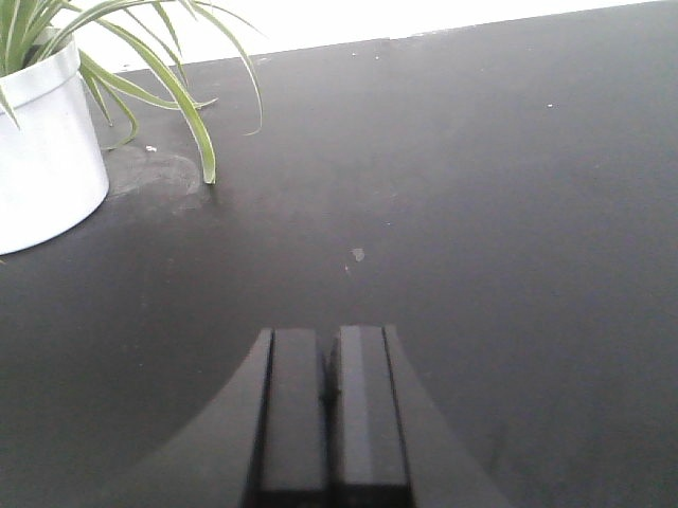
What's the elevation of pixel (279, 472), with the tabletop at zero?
14.8 centimetres
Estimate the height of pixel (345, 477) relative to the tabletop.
14.9 centimetres
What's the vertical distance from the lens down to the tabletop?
22.2 centimetres
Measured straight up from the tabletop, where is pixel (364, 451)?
14.8 centimetres
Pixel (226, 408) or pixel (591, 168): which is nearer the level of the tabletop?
pixel (591, 168)
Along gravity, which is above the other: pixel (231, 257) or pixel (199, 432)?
pixel (199, 432)
